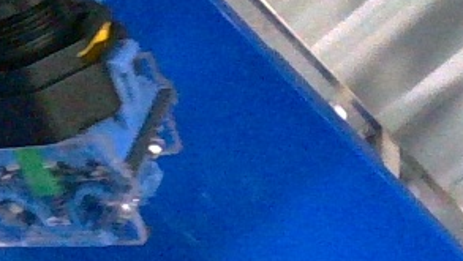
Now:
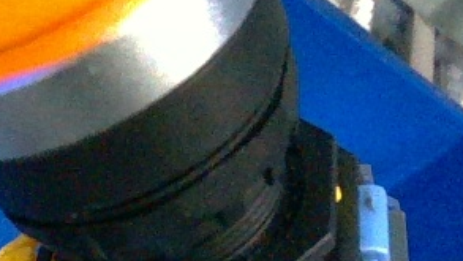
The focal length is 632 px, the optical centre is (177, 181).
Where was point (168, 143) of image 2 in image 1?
moved
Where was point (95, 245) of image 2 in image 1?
on the gripper
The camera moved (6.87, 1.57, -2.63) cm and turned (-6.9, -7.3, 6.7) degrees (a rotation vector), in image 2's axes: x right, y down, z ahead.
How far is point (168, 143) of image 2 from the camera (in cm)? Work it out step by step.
Match in image 1: it moved, so can't triangulate
Estimated depth ≈ 5.6 cm
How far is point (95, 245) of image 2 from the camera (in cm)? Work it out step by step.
Match in image 1: it moves with the camera, so can't triangulate
Estimated depth ≈ 6.3 cm
